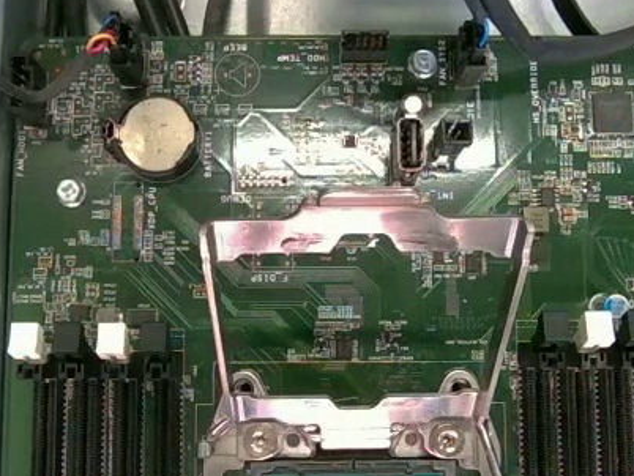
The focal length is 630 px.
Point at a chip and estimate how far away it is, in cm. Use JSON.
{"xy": [614, 114], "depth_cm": 16.9}
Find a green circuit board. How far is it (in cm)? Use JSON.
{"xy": [578, 145], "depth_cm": 16.9}
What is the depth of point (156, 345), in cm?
14.6
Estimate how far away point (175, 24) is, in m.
0.182
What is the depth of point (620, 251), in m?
0.166
